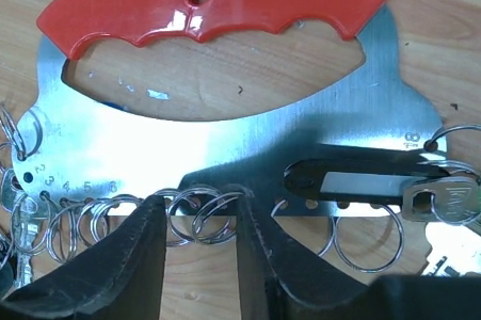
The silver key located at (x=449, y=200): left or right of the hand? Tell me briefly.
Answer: The silver key located at (x=449, y=200)? right.
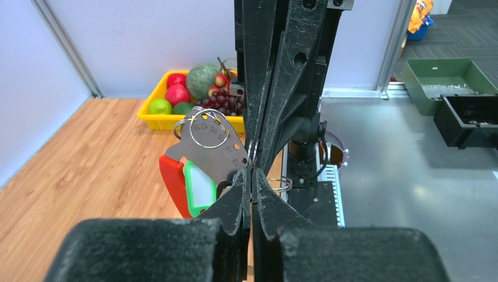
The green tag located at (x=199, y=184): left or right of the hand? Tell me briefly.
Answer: The green tag located at (x=199, y=184)? left.
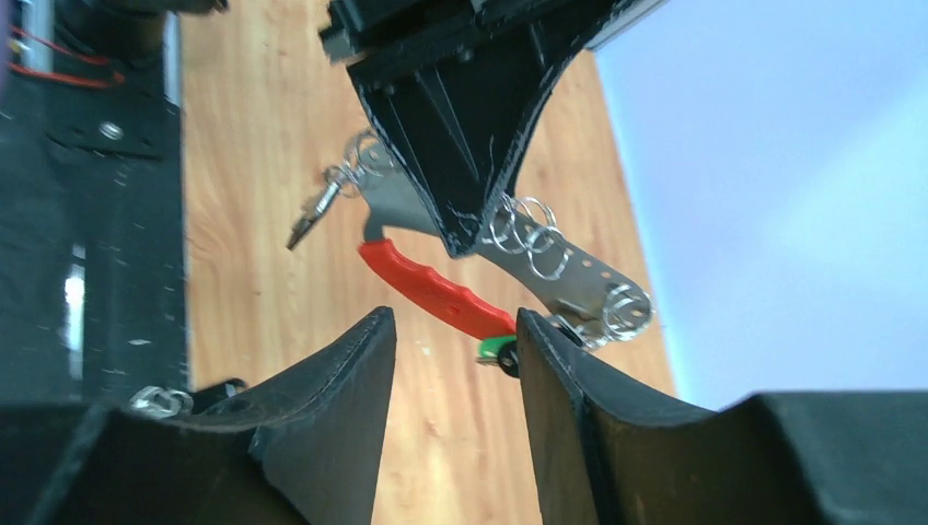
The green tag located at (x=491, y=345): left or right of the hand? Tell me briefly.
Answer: The green tag located at (x=491, y=345)? right.
